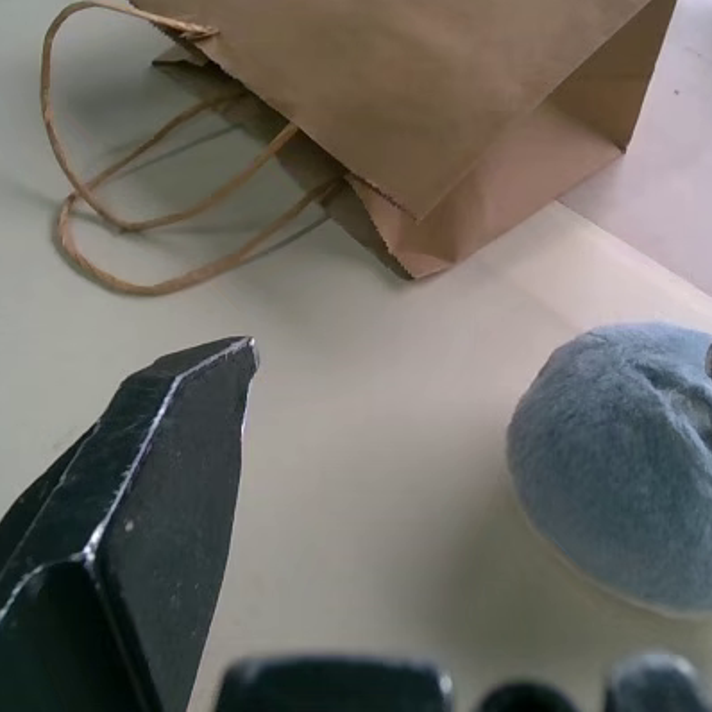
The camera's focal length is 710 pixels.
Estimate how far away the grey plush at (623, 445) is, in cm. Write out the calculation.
Actual size ≈ 6.6 cm
Opposite edges: (589, 332), (674, 613)
Apparent size = √((674 - 589)² + (613 - 332)²) = 294 px
Depth = focal length × actual size / apparent size = 710 × 6.6 / 294 = 15.9 cm
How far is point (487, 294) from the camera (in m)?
0.266
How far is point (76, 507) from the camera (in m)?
0.060
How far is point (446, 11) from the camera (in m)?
0.267
